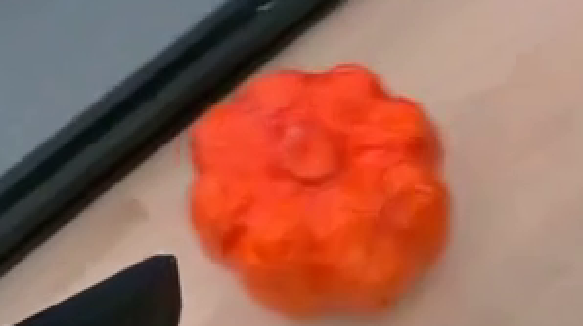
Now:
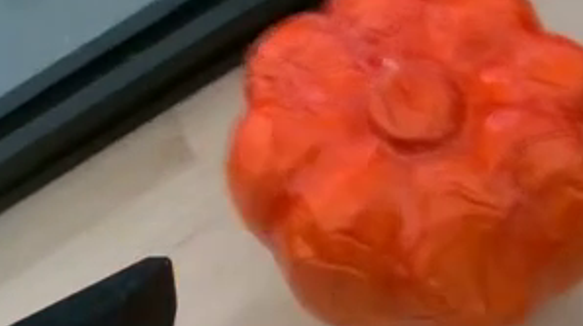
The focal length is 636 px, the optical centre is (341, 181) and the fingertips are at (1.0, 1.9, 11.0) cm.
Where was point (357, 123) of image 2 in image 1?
[276, 172]
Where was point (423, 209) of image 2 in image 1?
[327, 221]
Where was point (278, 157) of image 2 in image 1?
[226, 201]
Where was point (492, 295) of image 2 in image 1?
[378, 269]
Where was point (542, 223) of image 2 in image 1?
[402, 219]
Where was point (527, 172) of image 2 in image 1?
[388, 188]
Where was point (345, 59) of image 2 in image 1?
[260, 131]
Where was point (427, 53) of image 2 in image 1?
[314, 120]
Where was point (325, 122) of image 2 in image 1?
[254, 174]
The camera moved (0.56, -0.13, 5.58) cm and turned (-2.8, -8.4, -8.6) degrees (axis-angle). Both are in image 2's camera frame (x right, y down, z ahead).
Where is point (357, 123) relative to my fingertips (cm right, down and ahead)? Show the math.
Same point in image 1: (276, 172)
Lens distortion: small
With the camera's turn undone = (276, 172) rotated by (2.8, 8.4, 8.6) degrees = (374, 138)
Disparity in x = 374 - 357 = 17 px
Pixels from centre = 374 - 341 = 33 px
Depth = (focal length × move right - pixels from centre × move ahead) / disparity = (636 × 0.56 - 33 × 5.58) / 17 = (356.16 - 184.14) / 17 = 172.02 / 17 = 10.1 cm
Right of the camera = (x - centre x) × depth / focal length = (357 - 341) × 10.1 / 636 = 0.3 cm
Down from the camera = (y - centre y) × depth / focal length = (123 - 181) × 10.1 / 636 = -0.9 cm
Offset = (right, down, depth) - fingertips = (0.3, -0.9, 10.1) - (1.0, 1.9, 11.0) = (-0.7, -2.8, -0.9) cm
Between the fingers? no
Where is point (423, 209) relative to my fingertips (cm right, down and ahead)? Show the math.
Same point in image 1: (327, 221)
Lens distortion: small, but the shift is too small to rely on once the turn is undone
Depth by eye ≈ 10.3 cm
Right of the camera = (x - centre x) × depth / focal length = (423 - 341) × 10.3 / 636 = 1.3 cm
Down from the camera = (y - centre y) × depth / focal length = (209 - 181) × 10.3 / 636 = 0.5 cm
Offset = (right, down, depth) - fingertips = (1.3, 0.5, 10.3) - (1.0, 1.9, 11.0) = (0.3, -1.4, -0.7) cm
Between the fingers? maybe
